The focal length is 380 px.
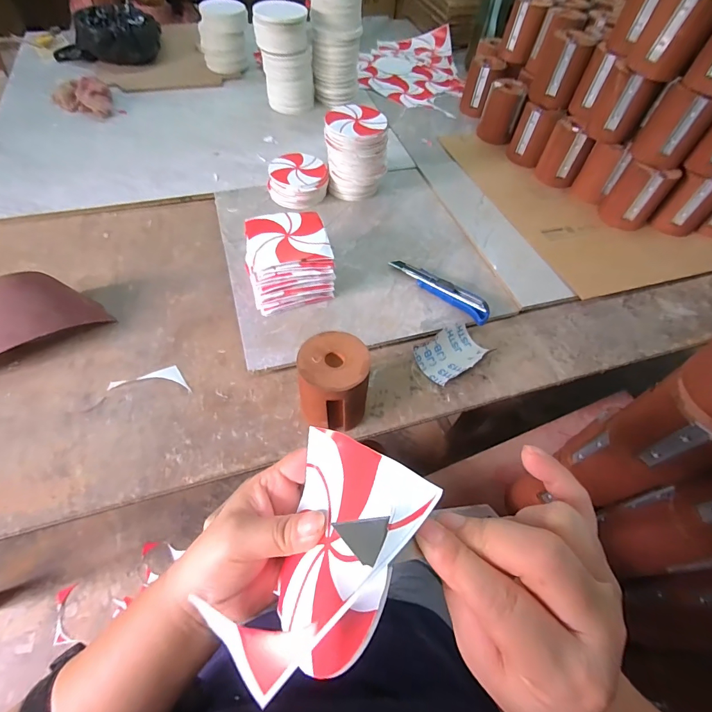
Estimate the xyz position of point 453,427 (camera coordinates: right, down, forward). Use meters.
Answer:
(0.261, 0.191, 1.017)

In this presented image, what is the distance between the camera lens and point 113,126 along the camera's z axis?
796 mm

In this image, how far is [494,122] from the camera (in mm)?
800

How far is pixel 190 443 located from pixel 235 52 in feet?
3.108

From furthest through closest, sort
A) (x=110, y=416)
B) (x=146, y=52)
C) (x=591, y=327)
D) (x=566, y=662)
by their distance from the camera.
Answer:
1. (x=146, y=52)
2. (x=591, y=327)
3. (x=110, y=416)
4. (x=566, y=662)

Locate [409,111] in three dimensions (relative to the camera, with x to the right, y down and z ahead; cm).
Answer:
(12.5, -57.0, 88.8)

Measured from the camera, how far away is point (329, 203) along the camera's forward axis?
0.681 meters

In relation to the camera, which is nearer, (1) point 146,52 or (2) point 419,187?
(2) point 419,187

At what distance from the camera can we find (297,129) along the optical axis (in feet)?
2.688

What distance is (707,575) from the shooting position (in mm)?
371

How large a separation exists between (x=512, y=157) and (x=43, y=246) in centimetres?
87.3

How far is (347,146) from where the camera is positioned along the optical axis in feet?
1.993

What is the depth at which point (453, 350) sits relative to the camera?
535 mm

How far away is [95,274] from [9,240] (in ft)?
0.558

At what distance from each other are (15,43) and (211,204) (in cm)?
82.9

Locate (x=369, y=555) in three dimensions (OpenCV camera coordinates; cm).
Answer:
(0.5, 7.3, 14.1)

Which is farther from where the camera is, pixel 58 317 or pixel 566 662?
pixel 58 317

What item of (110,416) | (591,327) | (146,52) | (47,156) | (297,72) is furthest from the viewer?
(146,52)

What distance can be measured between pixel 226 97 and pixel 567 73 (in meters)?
0.707

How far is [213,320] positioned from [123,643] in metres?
0.406

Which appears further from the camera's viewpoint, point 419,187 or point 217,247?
point 419,187

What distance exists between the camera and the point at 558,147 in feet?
2.312

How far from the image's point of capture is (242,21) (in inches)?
34.29
